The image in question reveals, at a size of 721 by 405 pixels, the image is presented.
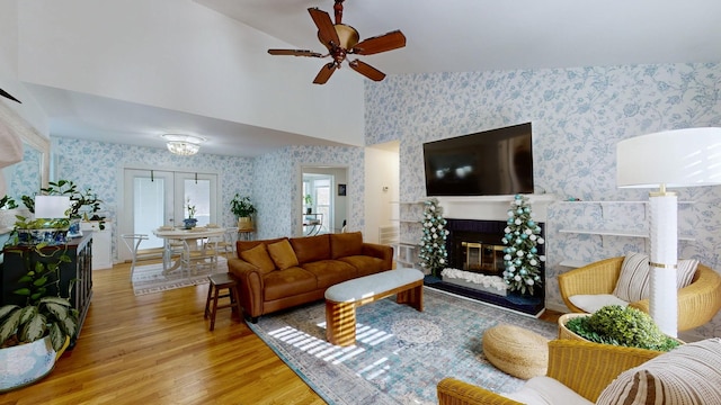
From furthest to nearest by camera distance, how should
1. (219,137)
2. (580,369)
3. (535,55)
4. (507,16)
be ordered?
(219,137) > (535,55) > (507,16) > (580,369)

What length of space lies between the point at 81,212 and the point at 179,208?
1.58 meters

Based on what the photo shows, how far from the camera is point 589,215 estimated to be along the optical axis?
3125 millimetres

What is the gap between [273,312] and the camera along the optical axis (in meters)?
3.16

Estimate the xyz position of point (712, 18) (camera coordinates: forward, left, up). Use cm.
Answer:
(200, -255, 134)

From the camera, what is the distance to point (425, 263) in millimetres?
4391

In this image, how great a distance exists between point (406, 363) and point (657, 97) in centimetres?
355

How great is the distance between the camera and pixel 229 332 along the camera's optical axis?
2779mm

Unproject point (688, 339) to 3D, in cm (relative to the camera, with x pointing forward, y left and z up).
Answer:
(262, -311, -130)

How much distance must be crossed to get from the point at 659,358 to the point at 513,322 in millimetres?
2473

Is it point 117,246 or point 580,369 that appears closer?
point 580,369

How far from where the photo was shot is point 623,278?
98.6 inches

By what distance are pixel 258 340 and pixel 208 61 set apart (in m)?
3.50

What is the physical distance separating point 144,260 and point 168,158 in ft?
7.37

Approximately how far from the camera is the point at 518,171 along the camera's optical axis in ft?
11.0

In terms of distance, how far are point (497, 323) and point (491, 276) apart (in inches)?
35.9

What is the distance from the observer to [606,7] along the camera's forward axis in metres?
2.15

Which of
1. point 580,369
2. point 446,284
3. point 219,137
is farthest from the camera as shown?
point 219,137

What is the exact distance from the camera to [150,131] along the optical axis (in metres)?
4.46

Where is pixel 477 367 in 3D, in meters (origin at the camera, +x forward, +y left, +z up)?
(2.20, -0.93, -1.31)

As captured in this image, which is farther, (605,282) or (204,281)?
(204,281)

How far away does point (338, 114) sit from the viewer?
5258 millimetres

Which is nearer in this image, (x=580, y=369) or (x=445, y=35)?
(x=580, y=369)
